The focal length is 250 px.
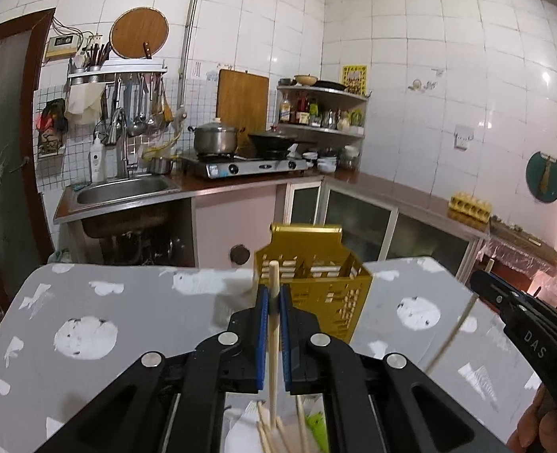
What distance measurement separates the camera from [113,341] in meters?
0.28

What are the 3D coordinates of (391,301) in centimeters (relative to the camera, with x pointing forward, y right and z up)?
(44.5, 22.9, -15.0)

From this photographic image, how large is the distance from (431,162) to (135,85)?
6.595ft

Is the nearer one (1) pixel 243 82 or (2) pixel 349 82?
(1) pixel 243 82

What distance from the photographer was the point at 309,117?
179.7 centimetres

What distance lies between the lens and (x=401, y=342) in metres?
0.34

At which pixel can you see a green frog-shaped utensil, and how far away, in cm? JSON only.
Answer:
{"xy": [319, 432], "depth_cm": 20.1}

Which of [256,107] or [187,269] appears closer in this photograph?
[187,269]

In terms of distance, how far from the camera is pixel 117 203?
0.80m

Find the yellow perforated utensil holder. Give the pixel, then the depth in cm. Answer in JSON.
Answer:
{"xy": [321, 292], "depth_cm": 29.4}

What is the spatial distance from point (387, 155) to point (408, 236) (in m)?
0.80

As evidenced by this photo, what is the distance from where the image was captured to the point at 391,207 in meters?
1.28

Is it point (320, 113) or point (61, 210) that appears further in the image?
point (320, 113)

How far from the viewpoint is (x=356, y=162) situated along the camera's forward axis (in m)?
1.93

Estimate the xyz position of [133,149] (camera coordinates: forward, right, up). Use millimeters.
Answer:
(1196, -836, 450)

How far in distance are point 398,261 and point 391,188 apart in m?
1.07

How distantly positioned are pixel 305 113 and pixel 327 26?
1.10 m

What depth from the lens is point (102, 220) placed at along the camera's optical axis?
0.84m

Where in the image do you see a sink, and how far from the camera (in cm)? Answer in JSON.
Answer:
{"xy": [122, 189], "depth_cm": 97.4}

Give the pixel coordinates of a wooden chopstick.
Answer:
(272, 360)

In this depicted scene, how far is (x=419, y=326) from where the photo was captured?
1.235 ft
